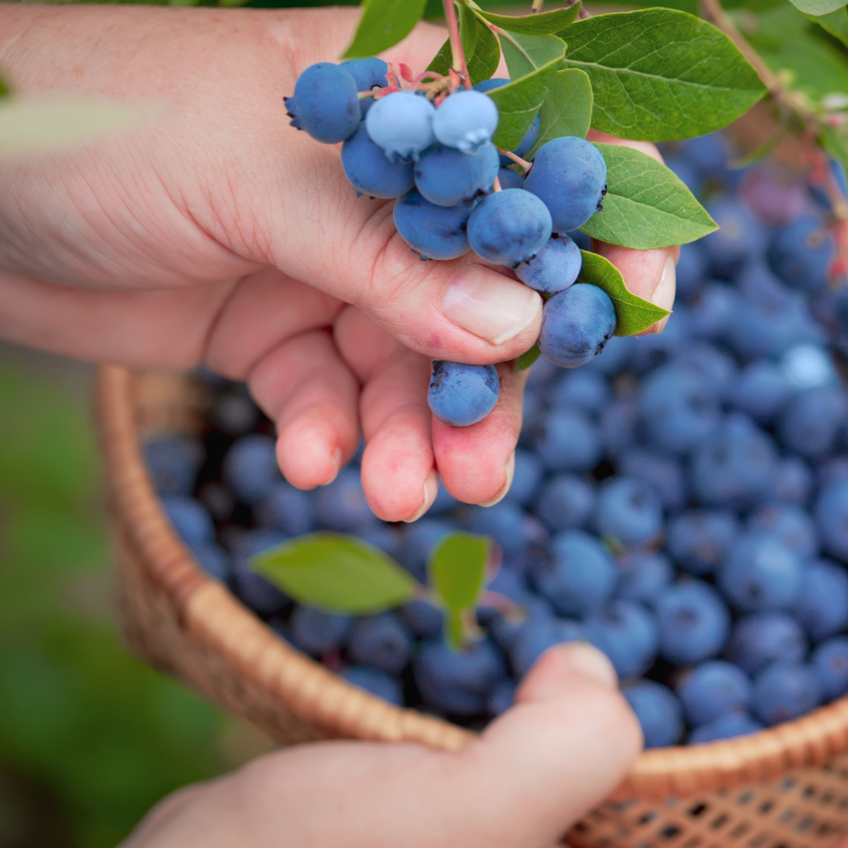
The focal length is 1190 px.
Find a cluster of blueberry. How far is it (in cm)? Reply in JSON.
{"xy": [466, 201], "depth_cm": 19.9}
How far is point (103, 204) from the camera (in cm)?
26.3
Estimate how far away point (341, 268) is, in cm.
23.9
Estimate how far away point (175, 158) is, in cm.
25.1
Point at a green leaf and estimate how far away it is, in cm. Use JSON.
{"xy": [660, 75], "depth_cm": 21.1}
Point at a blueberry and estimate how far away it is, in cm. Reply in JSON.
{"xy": [568, 181], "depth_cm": 20.2}
